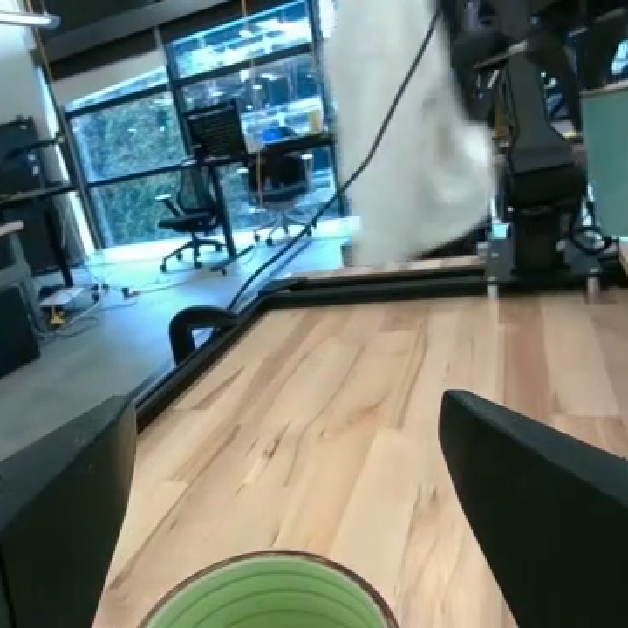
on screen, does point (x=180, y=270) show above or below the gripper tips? Above
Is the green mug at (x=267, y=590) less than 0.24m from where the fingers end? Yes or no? Yes
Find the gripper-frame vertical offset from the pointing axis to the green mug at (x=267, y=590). 0.108m down
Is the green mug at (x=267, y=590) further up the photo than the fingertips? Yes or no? No
